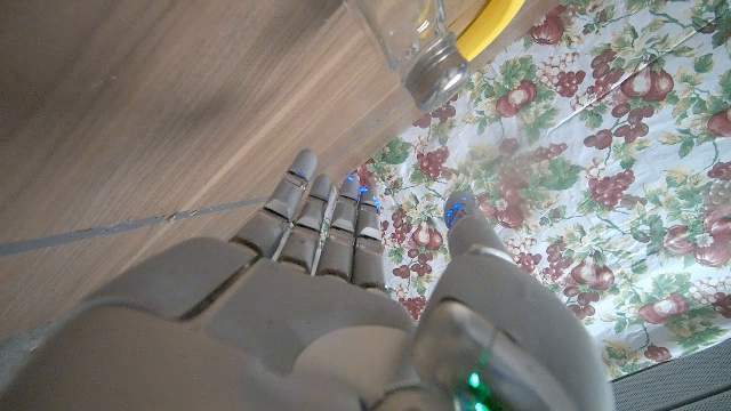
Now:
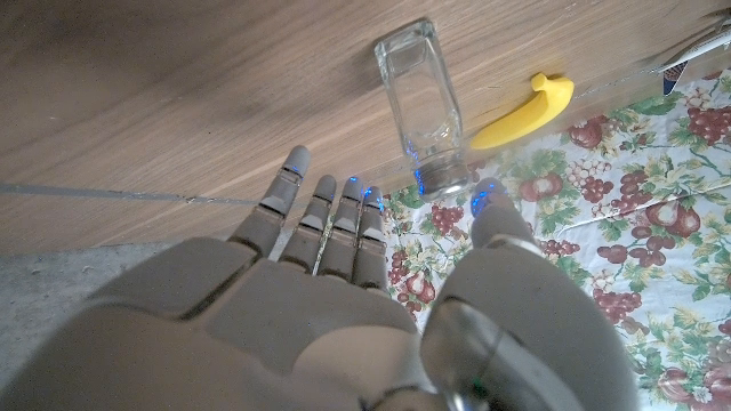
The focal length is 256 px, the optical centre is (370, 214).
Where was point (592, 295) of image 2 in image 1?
[588, 187]
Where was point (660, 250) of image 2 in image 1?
[642, 121]
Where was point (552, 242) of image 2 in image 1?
[540, 149]
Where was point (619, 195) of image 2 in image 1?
[593, 81]
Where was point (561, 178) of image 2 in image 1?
[534, 83]
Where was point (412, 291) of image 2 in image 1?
[420, 244]
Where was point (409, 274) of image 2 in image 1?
[413, 229]
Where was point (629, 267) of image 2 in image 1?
[617, 147]
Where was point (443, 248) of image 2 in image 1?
[438, 192]
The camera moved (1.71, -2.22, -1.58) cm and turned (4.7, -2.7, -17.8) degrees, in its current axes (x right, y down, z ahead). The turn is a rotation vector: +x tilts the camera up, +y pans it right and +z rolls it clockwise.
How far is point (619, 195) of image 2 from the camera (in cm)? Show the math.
Same point in image 1: (593, 81)
Lens distortion: small, but non-square pixels can throw off triangulation
Estimated depth ~ 60.0 cm
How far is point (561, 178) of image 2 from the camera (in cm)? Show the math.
Same point in image 1: (534, 83)
Lens distortion: small, but non-square pixels can throw off triangulation
Estimated depth ~ 64.1 cm
